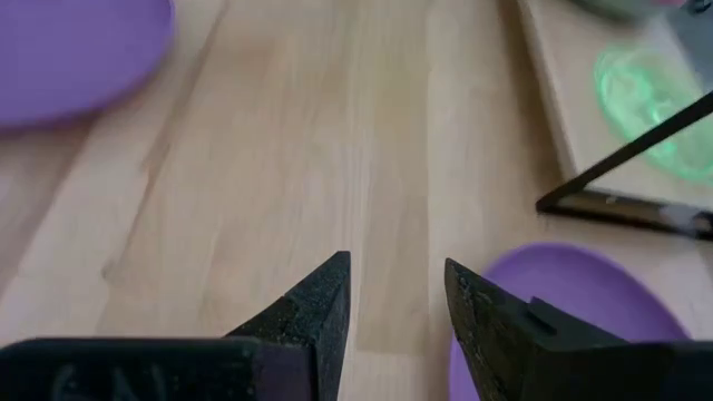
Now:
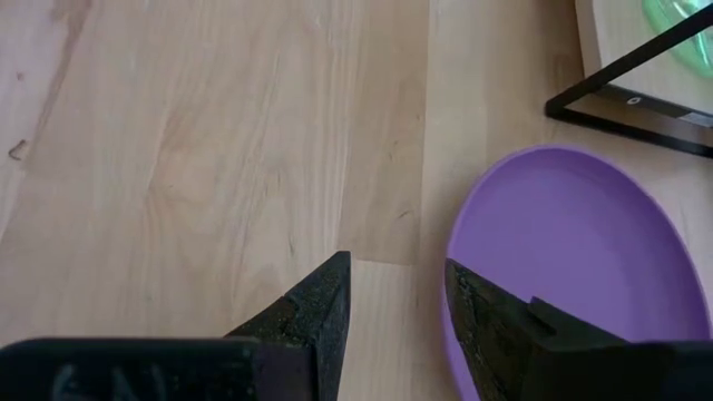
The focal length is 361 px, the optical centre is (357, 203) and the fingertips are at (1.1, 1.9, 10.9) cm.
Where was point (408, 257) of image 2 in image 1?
[419, 349]
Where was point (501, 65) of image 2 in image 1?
[492, 173]
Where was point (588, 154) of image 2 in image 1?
[578, 248]
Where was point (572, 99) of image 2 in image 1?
[557, 200]
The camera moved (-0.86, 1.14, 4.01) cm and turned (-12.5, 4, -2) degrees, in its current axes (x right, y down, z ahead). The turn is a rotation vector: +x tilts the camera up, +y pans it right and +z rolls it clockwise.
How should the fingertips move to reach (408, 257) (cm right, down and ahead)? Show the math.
In image 1: (419, 349)
Lens distortion: small
Corrected for the turn = (419, 349) rotated by (12.5, -4, 2) degrees = (387, 264)
Parallax in x = 387 − 408 = -21 px
Pixels from centre = 387 − 357 = 30 px
Depth = (focal length × move right − pixels from centre × move ahead) / parallax = (361 × (-0.86) − 30 × 4.01) / (-21) = (-310.46 − 120.3) / (-21) = -430.76 / (-21) = 20.5 cm
Right of the camera = (x − centre x) × depth / focal length = (408 − 357) × 20.5 / 361 = 2.9 cm
Down from the camera = (y − centre y) × depth / focal length = (257 − 203) × 20.5 / 361 = 3.1 cm
From the fingertips = (right, down, depth) − fingertips = (2.9, 3.1, 20.5) − (1.1, 1.9, 10.9) = (1.8, 1.2, 9.6) cm
If I closed now, would that point be between the fingertips? no
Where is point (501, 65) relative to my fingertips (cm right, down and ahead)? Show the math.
In image 1: (492, 173)
Lens distortion: small
Corrected for the turn = (492, 173) rotated by (12.5, -4, 2) degrees = (471, 97)
Parallax in y = 97 − 65 = 32 px
Pixels from centre = 97 − 203 = -106 px
Depth = (focal length × move down − pixels from centre × move ahead) / parallax = (361 × 1.14 − (-106) × 4.01) / 32 = (411.54 − (-425.06)) / 32 = 836.6 / 32 = 26.1 cm
Right of the camera = (x − centre x) × depth / focal length = (501 − 357) × 26.1 / 361 = 10.4 cm
Down from the camera = (y − centre y) × depth / focal length = (65 − 203) × 26.1 / 361 = -10.0 cm
From the fingertips = (right, down, depth) − fingertips = (10.4, -10.0, 26.1) − (1.1, 1.9, 10.9) = (9.3, -11.9, 15.2) cm
If I closed now, would that point be between the fingertips? no
